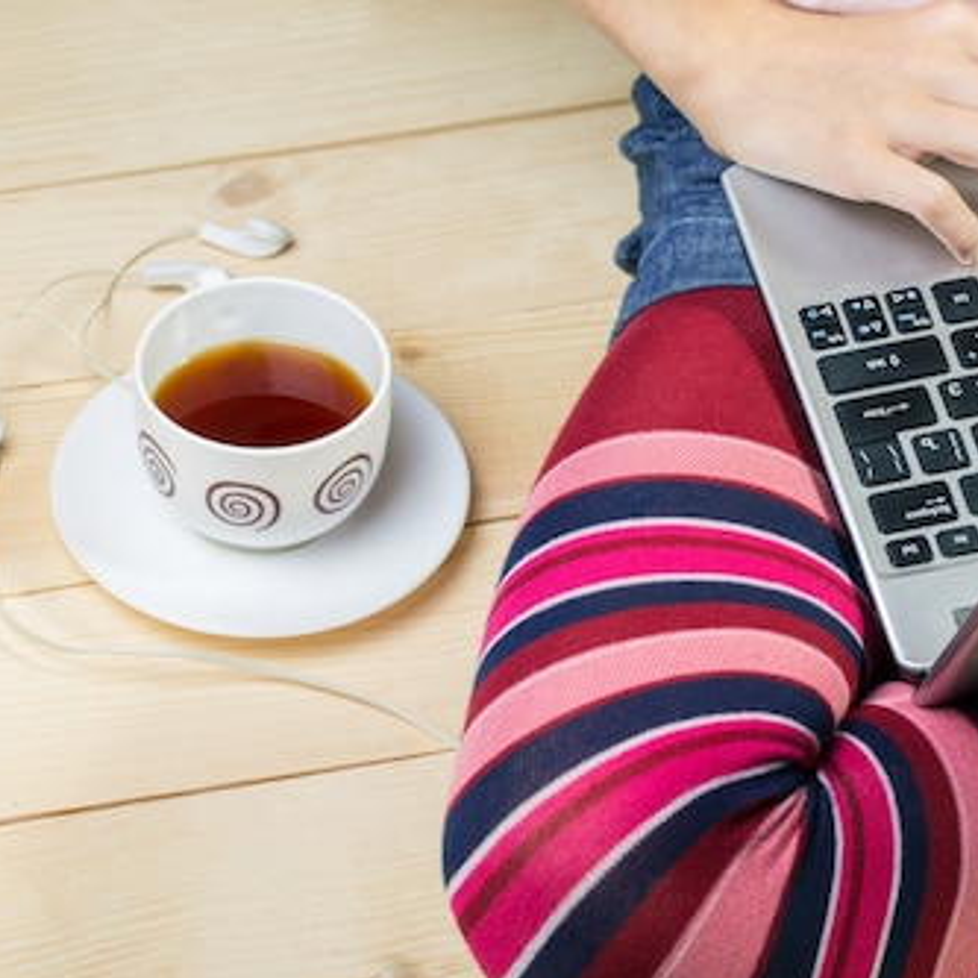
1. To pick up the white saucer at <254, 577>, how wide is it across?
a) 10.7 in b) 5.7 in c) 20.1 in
b
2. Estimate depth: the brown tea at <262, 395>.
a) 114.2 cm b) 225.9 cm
a
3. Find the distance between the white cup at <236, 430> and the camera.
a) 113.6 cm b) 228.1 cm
a
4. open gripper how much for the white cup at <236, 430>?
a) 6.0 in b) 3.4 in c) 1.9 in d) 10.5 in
b
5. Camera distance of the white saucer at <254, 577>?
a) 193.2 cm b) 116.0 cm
b
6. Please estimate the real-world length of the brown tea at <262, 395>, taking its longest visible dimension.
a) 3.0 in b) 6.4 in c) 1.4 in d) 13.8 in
a
